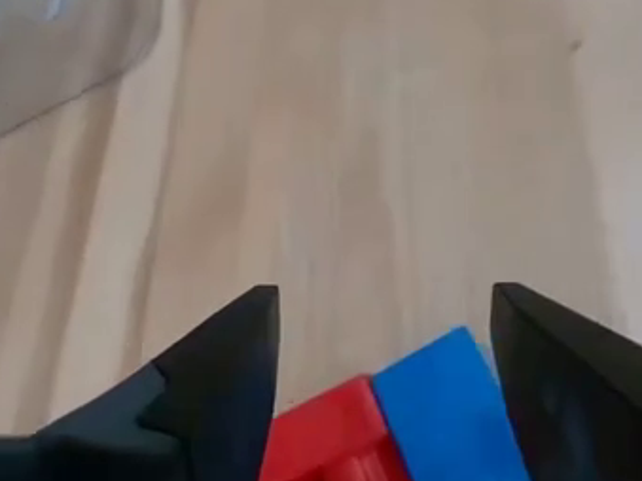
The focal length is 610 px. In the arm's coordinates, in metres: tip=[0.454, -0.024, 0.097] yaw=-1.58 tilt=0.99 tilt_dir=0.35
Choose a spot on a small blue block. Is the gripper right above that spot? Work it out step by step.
Small blue block: pixel (434, 389)
Going straight down, the gripper lands at: (487, 387)
Error right in the picture ~ -0.014 m
Error up in the picture ~ 0.002 m
Picture right, in the arm's axes = (cos(yaw), sin(yaw)) = (cos(-1.58), sin(-1.58)) = (-0.009, -1.000)
Picture up, in the arm's axes = (-sin(yaw), cos(yaw)) = (1.000, -0.009)
Move = error right * picture right + error up * picture up = -0.014 * (-0.009, -1.000) + 0.002 * (1.000, -0.009) = (0.002, 0.014) m
New position = tip + move = (0.454, -0.024) + (0.002, 0.014) = (0.456, -0.010) m
Distance to move = sqrt(0.002**2 + 0.014**2) = 0.014 m
Lined up (within 0.02 m)? 0.014 < 0.02, so yes
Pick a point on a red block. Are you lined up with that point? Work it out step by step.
Red block: pixel (334, 474)
Going straight down, the gripper lands at: (487, 387)
Error right in the picture ~ -0.048 m
Error up in the picture ~ -0.017 m
Picture right, in the arm's axes = (cos(yaw), sin(yaw)) = (cos(-1.58), sin(-1.58)) = (-0.009, -1.000)
Picture up, in the arm's axes = (-sin(yaw), cos(yaw)) = (1.000, -0.009)
Move = error right * picture right + error up * picture up = -0.048 * (-0.009, -1.000) + (-0.017) * (1.000, -0.009) = (-0.017, 0.048) m
New position = tip + move = (0.454, -0.024) + (-0.017, 0.048) = (0.437, 0.024) m
Distance to move = sqrt((-0.017)**2 + 0.048**2) = 0.051 m
Lined up (within 0.02 m)? 0.051 >= 0.02, so no
